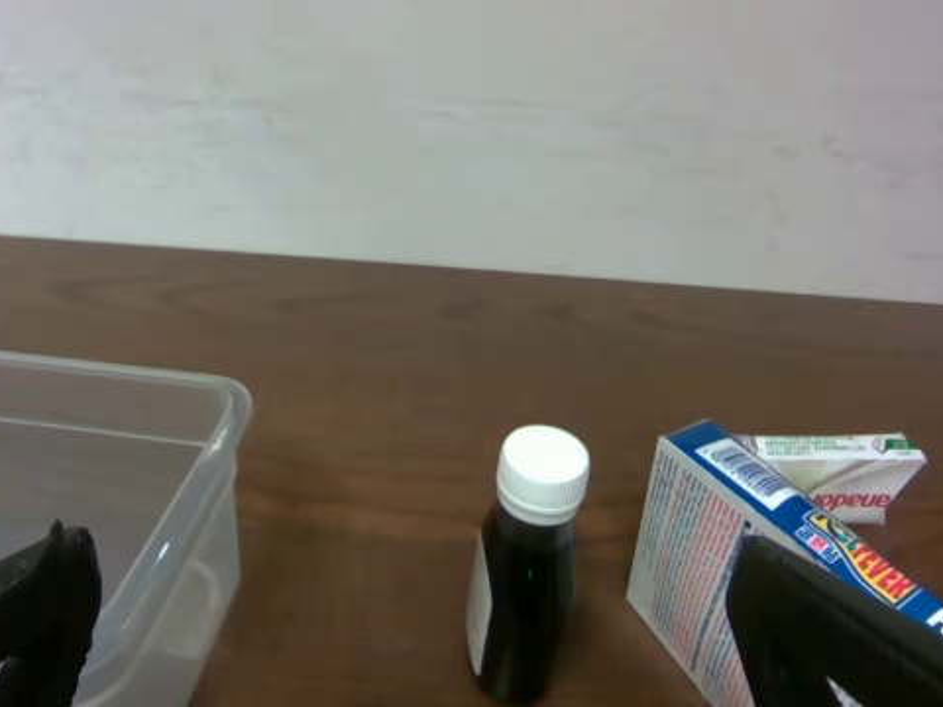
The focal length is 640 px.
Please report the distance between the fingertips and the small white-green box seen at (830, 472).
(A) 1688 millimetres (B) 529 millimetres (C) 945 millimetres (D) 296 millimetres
D
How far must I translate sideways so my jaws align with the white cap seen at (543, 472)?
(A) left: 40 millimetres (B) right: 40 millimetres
B
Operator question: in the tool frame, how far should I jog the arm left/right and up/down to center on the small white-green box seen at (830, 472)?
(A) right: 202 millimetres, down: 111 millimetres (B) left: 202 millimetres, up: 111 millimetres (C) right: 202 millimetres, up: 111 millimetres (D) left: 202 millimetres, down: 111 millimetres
A
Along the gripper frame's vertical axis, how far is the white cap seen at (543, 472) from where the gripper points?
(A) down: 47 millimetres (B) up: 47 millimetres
A
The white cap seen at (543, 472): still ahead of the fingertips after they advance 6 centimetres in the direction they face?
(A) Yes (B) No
A
